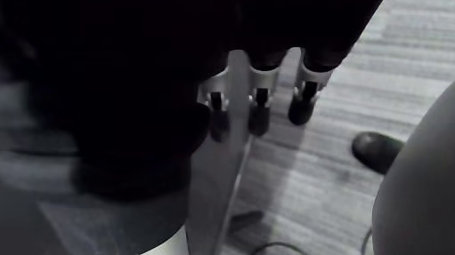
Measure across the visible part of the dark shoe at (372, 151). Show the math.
Real size: about 7.0 cm
Edge pixels: (365, 164), (383, 134)
Apparent size = sqrt((383 - 365)^2 + (164 - 134)^2) = 35 px
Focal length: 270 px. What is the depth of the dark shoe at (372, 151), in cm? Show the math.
Distance from the camera = focal length * real size / apparent size = 270 * 7.0 / 35 = 54.0 cm
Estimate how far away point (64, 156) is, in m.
0.096
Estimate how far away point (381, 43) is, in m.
0.539
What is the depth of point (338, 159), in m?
0.572
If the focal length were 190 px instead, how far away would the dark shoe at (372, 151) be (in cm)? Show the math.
Distance from the camera = focal length * real size / apparent size = 190 * 7.0 / 35 = 38.0 cm
